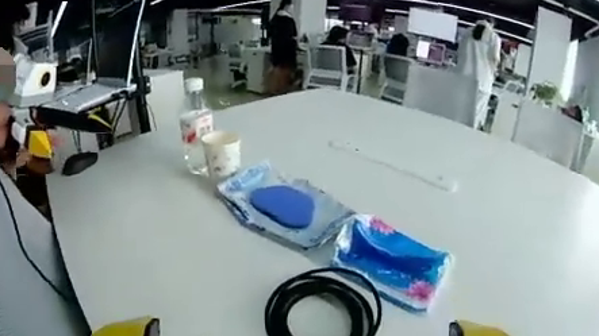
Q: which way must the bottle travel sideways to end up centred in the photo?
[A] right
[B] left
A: [A] right
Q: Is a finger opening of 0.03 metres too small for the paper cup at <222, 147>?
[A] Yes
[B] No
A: [A] Yes
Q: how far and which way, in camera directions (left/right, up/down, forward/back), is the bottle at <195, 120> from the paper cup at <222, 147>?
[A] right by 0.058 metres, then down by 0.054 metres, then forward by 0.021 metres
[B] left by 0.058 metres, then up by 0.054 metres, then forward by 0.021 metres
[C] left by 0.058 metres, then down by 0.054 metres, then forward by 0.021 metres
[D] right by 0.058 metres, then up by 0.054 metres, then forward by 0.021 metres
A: [B] left by 0.058 metres, then up by 0.054 metres, then forward by 0.021 metres
